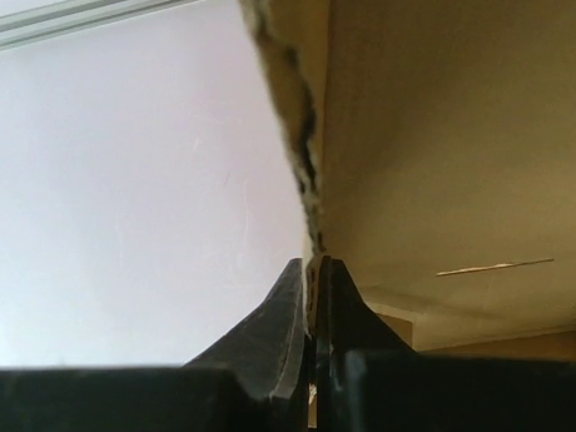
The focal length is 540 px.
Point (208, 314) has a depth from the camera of 73.1 centimeters.
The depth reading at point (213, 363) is 7.9 centimeters.
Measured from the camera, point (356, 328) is 9.3 centimeters away.
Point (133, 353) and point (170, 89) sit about 36.2 centimeters from each other.
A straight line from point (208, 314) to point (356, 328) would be 65.8 centimeters long.
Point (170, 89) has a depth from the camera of 75.5 centimeters.
